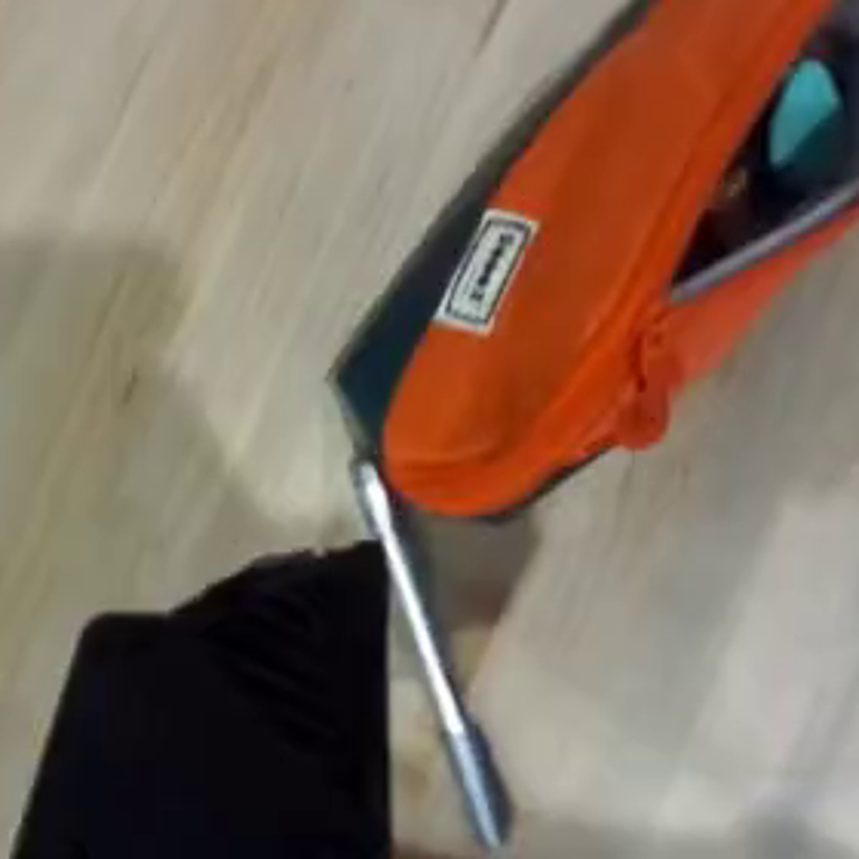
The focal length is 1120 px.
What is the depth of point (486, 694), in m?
0.386
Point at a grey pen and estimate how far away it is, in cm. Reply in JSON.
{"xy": [486, 799], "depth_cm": 37.8}
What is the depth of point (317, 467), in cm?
36.1
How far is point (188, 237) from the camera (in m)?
0.343
